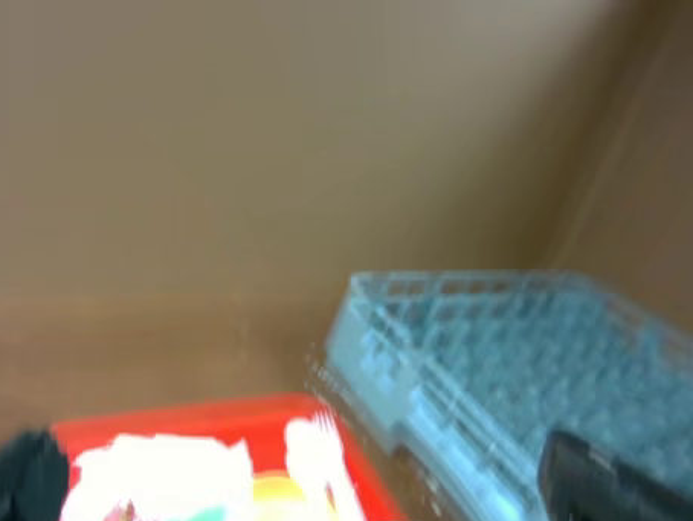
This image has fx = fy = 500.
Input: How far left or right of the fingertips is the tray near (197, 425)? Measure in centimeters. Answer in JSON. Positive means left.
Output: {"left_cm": 10.1}
